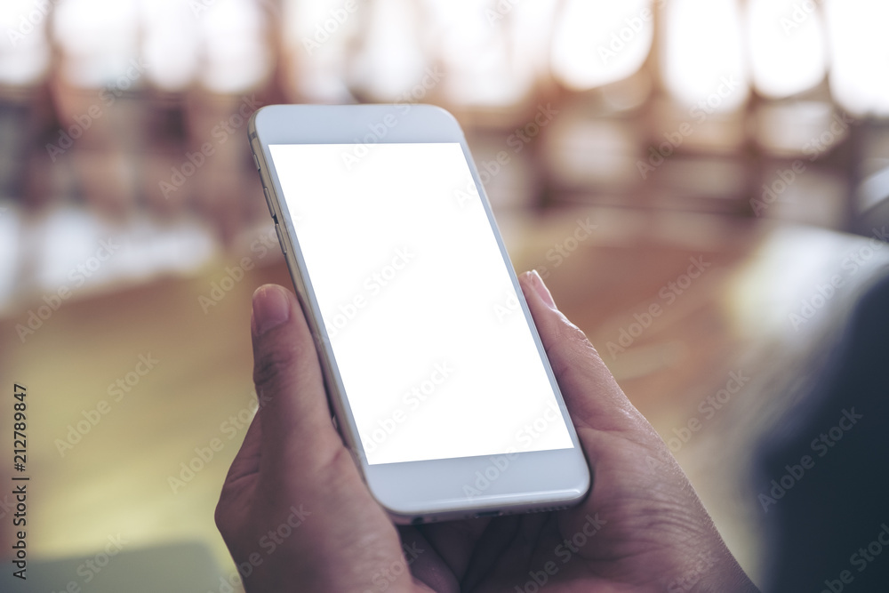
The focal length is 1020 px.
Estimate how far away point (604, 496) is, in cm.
24.8
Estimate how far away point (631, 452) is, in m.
0.252
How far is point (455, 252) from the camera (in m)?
0.275
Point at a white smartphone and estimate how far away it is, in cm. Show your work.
Pixel: (416, 314)
Edge pixels: (320, 108), (508, 513)
Apparent size = sqrt((508 - 320)^2 + (513 - 108)^2) = 447 px
Real size: about 11.5 cm
Distance = focal length * real size / apparent size = 1020 * 11.5 / 447 = 26.2 cm
